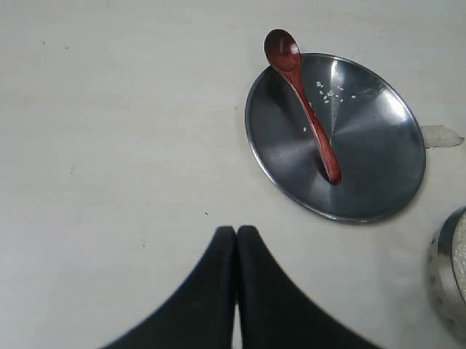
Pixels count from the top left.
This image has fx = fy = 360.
Input: More than 20 inches wide: is that true of the plate at column 378, row 161? (yes/no)
Output: no
Input: Give me the direct distance from the spoon at column 309, row 120 to the plate at column 378, row 161. [inches]
Output: 3 inches
Input: Camera-to-plate at column 378, row 161 range in inches?
Output: 15 inches
